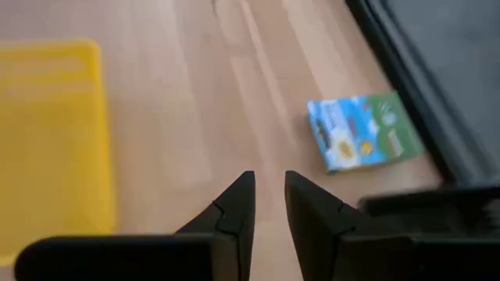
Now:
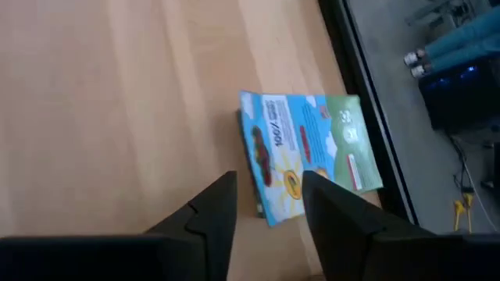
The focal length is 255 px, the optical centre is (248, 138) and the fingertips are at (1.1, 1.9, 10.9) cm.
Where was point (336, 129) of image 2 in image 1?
[377, 115]
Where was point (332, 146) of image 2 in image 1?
[374, 126]
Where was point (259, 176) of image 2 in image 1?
[322, 145]
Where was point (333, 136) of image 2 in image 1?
[375, 120]
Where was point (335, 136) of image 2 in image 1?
[376, 120]
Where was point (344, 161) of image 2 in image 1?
[384, 136]
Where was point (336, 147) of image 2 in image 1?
[377, 127]
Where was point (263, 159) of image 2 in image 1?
[324, 136]
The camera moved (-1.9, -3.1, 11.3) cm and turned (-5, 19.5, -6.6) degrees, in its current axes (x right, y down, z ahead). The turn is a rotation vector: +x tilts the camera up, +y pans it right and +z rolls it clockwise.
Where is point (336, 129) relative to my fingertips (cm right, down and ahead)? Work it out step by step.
Match in image 1: (377, 115)
Lens distortion: small
With the camera's turn undone = (377, 115) rotated by (5, -19.5, 6.6) degrees = (284, 105)
Parallax in x = 284 - 336 = -52 px
Pixels from centre = 284 - 248 = 36 px
Depth = (focal length * move right - pixels from centre * move ahead) / parallax = (255 * (-1.9) - 36 * 11.3) / (-52) = (-484.5 - 406.8) / (-52) = -891.3 / (-52) = 17.1 cm
Right of the camera = (x - centre x) * depth / focal length = (336 - 248) * 17.1 / 255 = 5.9 cm
Down from the camera = (y - centre y) * depth / focal length = (129 - 138) * 17.1 / 255 = -0.6 cm
Offset = (right, down, depth) - fingertips = (5.9, -0.6, 17.1) - (1.1, 1.9, 10.9) = (4.8, -2.5, 6.2) cm
Between the fingers? no
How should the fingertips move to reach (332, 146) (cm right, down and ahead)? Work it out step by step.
Match in image 1: (374, 126)
Lens distortion: small
With the camera's turn undone = (374, 126) rotated by (5, -19.5, 6.6) degrees = (281, 114)
Parallax in x = 281 - 332 = -51 px
Pixels from centre = 281 - 248 = 33 px
Depth = (focal length * move right - pixels from centre * move ahead) / parallax = (255 * (-1.9) - 33 * 11.3) / (-51) = (-484.5 - 372.9) / (-51) = -857.4 / (-51) = 16.8 cm
Right of the camera = (x - centre x) * depth / focal length = (332 - 248) * 16.8 / 255 = 5.5 cm
Down from the camera = (y - centre y) * depth / focal length = (146 - 138) * 16.8 / 255 = 0.5 cm
Offset = (right, down, depth) - fingertips = (5.5, 0.5, 16.8) - (1.1, 1.9, 10.9) = (4.4, -1.4, 5.9) cm
Between the fingers? no
